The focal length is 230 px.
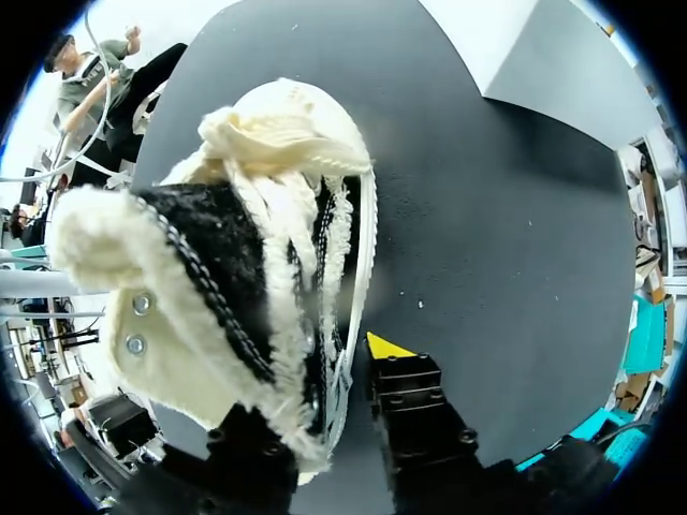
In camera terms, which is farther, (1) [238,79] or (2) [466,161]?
(1) [238,79]

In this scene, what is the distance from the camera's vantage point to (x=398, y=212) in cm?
13.8

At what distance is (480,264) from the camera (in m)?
0.131

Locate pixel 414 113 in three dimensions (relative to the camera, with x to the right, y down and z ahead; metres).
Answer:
(0.052, -0.106, 0.139)

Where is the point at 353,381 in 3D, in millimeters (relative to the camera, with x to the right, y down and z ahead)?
(6, 85, 135)

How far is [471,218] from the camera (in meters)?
0.133

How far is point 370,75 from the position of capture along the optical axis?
0.471 ft

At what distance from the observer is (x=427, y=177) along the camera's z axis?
0.137 meters

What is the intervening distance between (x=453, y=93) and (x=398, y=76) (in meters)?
0.048

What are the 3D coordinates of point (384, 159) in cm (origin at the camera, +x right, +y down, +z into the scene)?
(2.7, -6.4, 14.0)

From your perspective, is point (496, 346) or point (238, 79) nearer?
point (496, 346)

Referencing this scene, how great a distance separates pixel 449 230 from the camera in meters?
0.135

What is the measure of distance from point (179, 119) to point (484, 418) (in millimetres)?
412

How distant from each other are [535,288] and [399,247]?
116 mm

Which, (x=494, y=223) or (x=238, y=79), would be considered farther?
(x=238, y=79)

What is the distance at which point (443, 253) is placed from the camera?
134mm

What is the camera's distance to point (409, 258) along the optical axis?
13.6cm

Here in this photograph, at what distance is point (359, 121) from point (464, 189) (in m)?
0.088

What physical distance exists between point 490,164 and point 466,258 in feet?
0.245

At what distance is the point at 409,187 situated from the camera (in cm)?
13.8

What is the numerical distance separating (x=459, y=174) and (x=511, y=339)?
128mm
